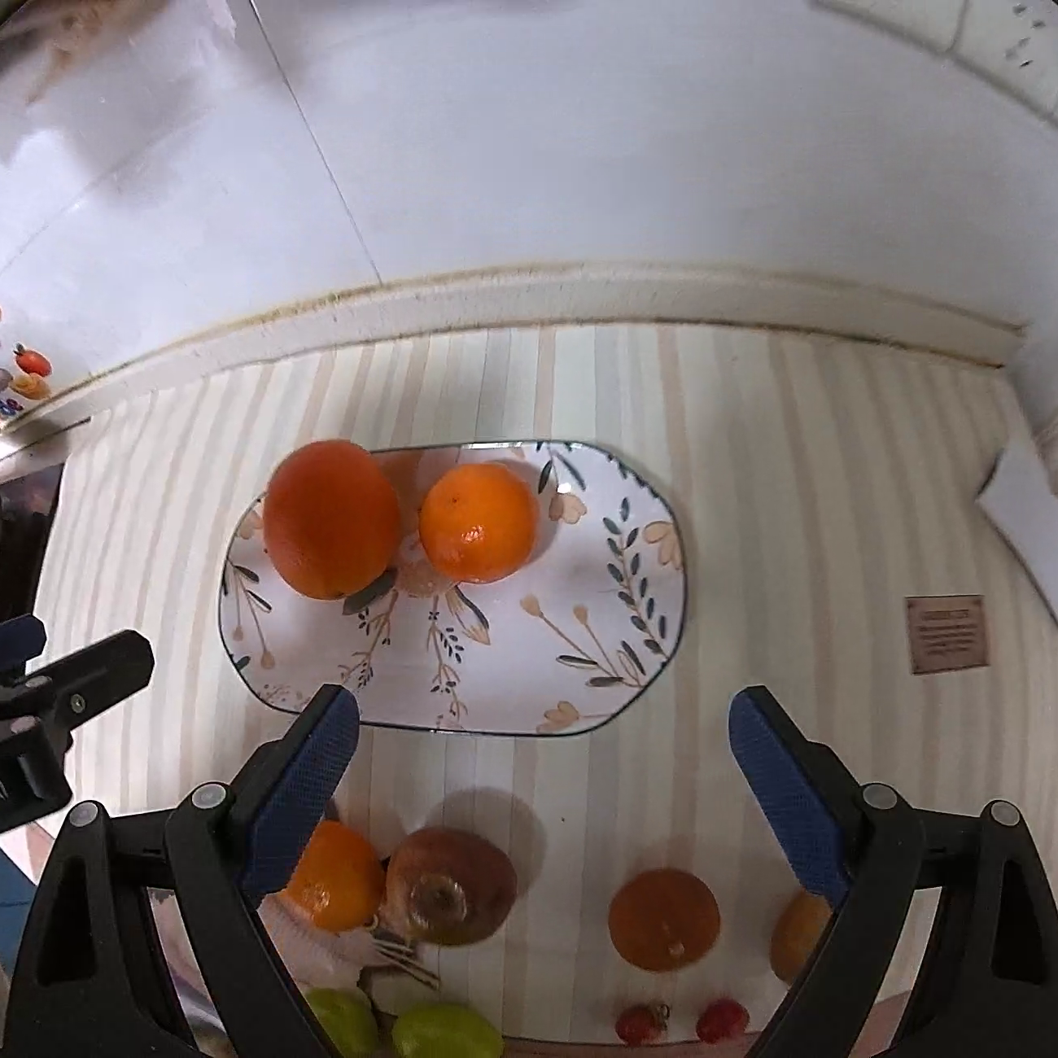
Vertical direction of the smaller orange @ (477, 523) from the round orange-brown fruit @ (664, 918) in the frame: up
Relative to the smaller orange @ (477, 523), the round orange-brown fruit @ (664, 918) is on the right in the image.
